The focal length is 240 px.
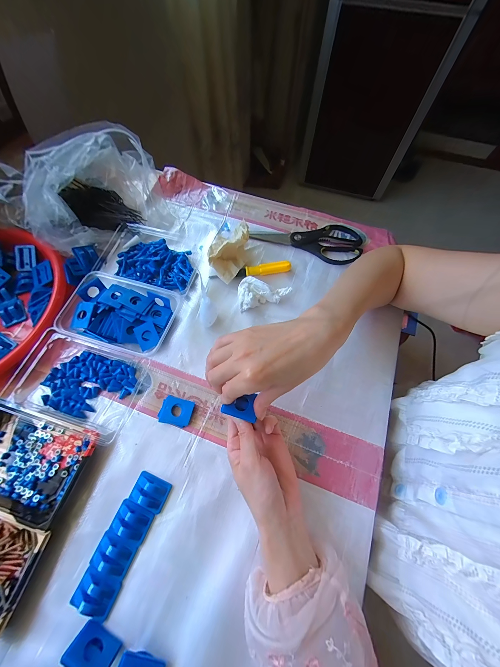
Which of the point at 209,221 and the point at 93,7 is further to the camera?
the point at 93,7

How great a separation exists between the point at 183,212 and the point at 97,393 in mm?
385

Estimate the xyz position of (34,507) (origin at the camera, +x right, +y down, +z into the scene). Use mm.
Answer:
(-263, 212, 291)

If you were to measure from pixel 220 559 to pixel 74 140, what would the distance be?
65.4cm

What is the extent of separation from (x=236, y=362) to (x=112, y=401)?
230 millimetres

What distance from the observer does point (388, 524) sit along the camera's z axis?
0.299 metres

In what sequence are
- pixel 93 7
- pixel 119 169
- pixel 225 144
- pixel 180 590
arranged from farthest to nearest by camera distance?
pixel 225 144
pixel 93 7
pixel 119 169
pixel 180 590

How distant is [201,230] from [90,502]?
0.464m

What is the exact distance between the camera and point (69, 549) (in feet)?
0.917

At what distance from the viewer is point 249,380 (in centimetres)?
22.1

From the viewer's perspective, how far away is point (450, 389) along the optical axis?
282mm

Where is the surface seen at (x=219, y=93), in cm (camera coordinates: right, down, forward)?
(-13.2, -103.1, 102.3)

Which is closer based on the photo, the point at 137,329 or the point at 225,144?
the point at 137,329

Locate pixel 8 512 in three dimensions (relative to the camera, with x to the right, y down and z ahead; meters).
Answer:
(-0.282, 0.209, 0.279)

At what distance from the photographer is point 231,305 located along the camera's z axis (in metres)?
0.412

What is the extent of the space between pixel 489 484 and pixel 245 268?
1.287ft

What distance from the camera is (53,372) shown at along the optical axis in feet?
1.177

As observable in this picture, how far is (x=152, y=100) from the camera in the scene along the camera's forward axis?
1053mm

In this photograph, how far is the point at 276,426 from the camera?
31.2cm

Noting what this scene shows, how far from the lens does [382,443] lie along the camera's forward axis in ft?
1.063

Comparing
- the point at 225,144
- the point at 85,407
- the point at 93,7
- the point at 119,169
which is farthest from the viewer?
the point at 225,144

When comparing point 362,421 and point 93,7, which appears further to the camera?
point 93,7

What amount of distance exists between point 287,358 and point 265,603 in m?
0.235
